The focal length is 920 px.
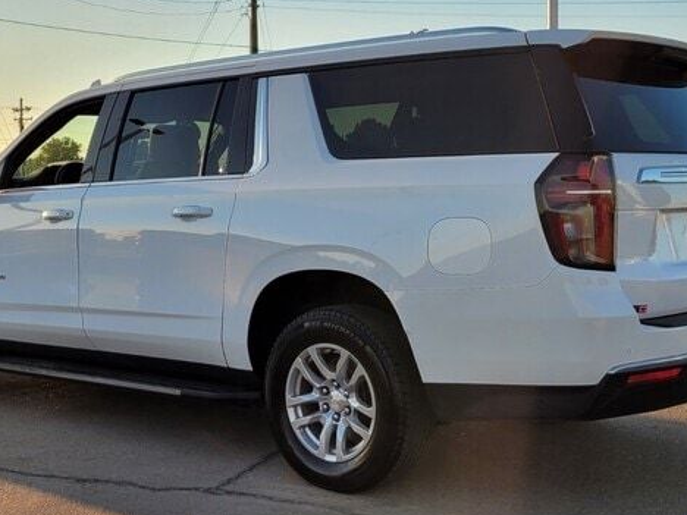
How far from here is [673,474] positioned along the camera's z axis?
14.5 feet

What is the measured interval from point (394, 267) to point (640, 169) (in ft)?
3.44

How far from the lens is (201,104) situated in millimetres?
4841

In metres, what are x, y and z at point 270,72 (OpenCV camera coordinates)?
(-0.36, -0.91, 4.54)

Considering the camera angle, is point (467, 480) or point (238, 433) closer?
point (467, 480)

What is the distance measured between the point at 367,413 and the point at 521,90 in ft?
4.99

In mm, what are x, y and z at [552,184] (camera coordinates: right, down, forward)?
(802, -281, 3543)

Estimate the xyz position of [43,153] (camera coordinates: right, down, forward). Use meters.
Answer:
(-1.90, -0.66, 5.78)

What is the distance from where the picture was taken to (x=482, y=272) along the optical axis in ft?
12.0

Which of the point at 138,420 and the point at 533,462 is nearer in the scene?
the point at 533,462

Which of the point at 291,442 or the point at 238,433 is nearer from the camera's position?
the point at 291,442

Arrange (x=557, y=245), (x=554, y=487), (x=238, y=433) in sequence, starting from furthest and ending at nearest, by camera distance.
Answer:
(x=238, y=433), (x=554, y=487), (x=557, y=245)

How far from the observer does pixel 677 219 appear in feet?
12.3

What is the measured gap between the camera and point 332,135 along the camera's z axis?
425 centimetres

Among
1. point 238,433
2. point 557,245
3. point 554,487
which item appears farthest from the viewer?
point 238,433

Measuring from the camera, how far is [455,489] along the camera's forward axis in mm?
4211

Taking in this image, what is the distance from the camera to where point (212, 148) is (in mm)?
4692

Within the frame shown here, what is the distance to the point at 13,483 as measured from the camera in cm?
437

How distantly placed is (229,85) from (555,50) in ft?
5.71

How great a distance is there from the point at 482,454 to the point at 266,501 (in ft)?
4.10

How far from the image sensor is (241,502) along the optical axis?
4075mm

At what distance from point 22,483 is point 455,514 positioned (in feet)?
6.82

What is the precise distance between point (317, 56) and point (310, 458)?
1.90 m
